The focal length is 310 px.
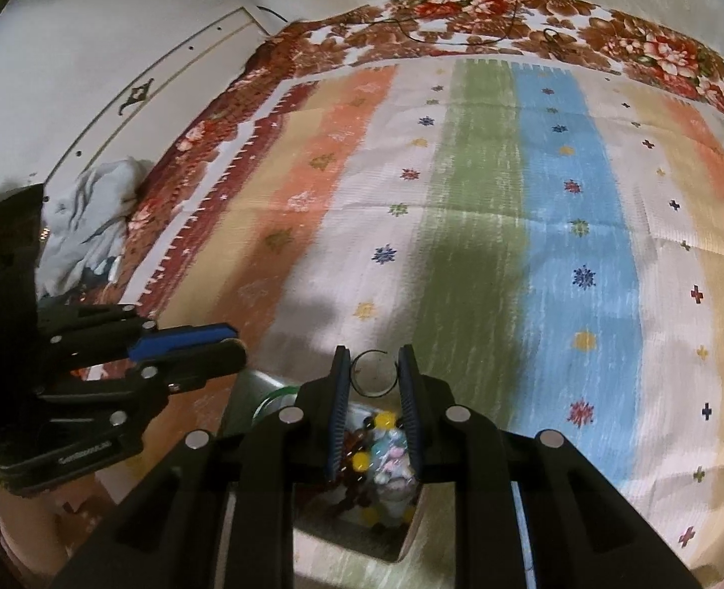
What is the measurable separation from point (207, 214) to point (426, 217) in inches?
13.31

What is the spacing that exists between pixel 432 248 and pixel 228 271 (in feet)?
0.789

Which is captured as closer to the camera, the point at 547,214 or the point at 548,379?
the point at 548,379

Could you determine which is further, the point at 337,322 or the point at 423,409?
the point at 337,322

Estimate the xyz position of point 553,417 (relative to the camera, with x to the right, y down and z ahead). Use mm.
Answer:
(138, 92, 181)

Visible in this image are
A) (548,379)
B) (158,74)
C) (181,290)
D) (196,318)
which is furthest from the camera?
(158,74)

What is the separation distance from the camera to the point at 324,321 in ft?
0.919

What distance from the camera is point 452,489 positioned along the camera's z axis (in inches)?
7.20

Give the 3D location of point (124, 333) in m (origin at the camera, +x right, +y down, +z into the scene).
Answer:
(-0.126, 0.022, 0.127)

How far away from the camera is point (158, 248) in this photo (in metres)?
0.427

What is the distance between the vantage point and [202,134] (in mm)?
600

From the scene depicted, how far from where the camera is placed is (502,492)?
5.0 cm

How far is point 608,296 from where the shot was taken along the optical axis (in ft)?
0.672

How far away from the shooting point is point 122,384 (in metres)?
0.094

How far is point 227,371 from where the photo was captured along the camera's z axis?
137 mm

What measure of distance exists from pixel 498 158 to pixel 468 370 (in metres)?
0.248

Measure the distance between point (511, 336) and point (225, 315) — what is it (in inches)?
11.19
